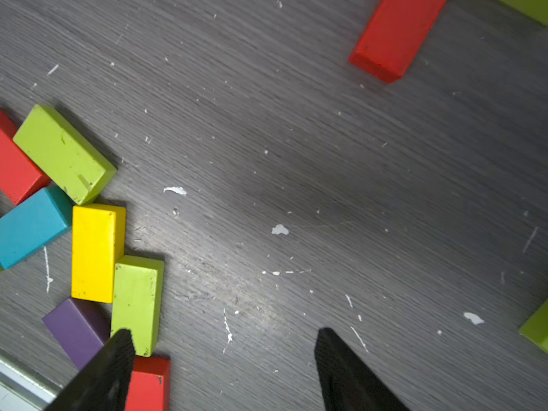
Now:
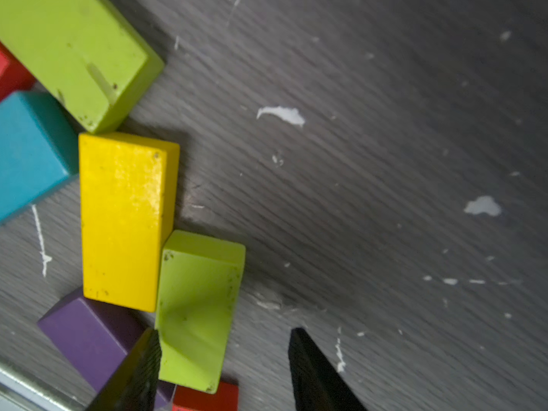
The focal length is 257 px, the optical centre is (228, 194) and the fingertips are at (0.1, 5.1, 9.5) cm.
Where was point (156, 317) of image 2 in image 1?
[113, 307]
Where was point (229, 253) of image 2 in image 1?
[153, 264]
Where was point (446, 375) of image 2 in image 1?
[291, 335]
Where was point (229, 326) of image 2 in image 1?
[158, 312]
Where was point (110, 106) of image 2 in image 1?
[88, 192]
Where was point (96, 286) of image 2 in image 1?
[79, 289]
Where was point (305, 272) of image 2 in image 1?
[199, 275]
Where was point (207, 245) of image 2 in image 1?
[141, 261]
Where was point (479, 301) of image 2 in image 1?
[294, 284]
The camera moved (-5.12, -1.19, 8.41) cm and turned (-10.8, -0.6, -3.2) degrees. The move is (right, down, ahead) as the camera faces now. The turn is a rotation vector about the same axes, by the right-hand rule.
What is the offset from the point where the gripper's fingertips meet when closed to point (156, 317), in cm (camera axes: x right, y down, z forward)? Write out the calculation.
Match in image 1: (113, 307)
Lens distortion: small
With the camera's turn undone = (113, 307) rotated by (10.8, 0.6, 3.2) degrees = (118, 247)
Parallax in y = 247 - 317 = -70 px
Pixels from centre = 247 - 194 = 53 px
Depth = (focal length * move down - pixels from centre * move ahead) / parallax = (257 * (-1.19) - 53 * 8.41) / (-70) = (-305.83 - 445.73) / (-70) = -751.56 / (-70) = 10.7 cm
Right of the camera ≈ -3.0 cm
Down from the camera ≈ 4.8 cm
Offset = (right, down, depth) - fingertips = (-3.0, 4.8, 10.7) - (0.1, 5.1, 9.5) = (-3.1, -0.3, 1.2) cm
Between the fingers? maybe
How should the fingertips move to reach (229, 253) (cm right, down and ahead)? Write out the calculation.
Match in image 1: (153, 264)
Lens distortion: small
With the camera's turn undone = (153, 264) rotated by (10.8, 0.6, 3.2) degrees = (156, 210)
Parallax in x = 156 - 229 = -73 px
Pixels from centre = 156 - 228 = -72 px
Depth = (focal length * move right - pixels from centre * move ahead) / parallax = (257 * (-5.12) - (-72) * 8.41) / (-73) = (-1315.84 - (-605.52)) / (-73) = -710.32 / (-73) = 9.7 cm
Right of the camera = (x - centre x) * depth / focal length = (229 - 228) * 9.7 / 257 = 0.0 cm
Down from the camera = (y - centre y) * depth / focal length = (253 - 194) * 9.7 / 257 = 2.2 cm
Offset = (right, down, depth) - fingertips = (0.0, 2.2, 9.7) - (0.1, 5.1, 9.5) = (-0.1, -2.9, 0.2) cm
Between the fingers? no
